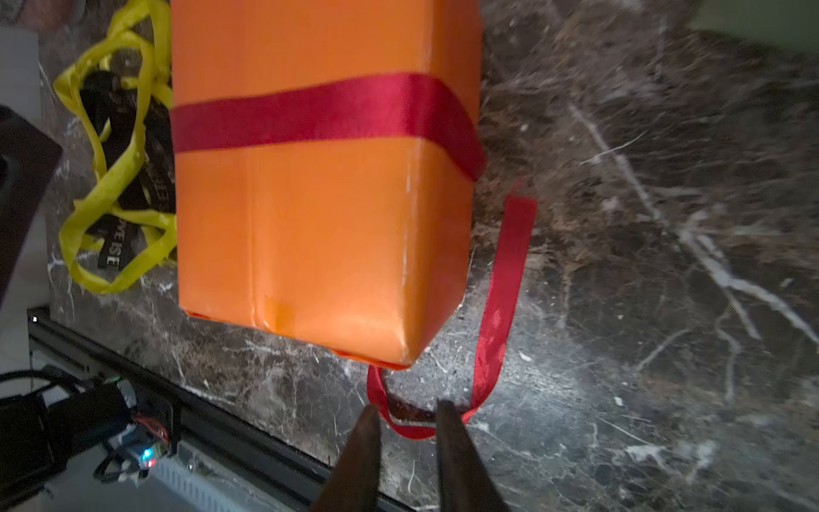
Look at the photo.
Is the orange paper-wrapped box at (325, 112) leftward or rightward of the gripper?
Left

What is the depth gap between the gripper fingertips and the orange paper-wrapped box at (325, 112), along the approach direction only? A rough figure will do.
~6 cm

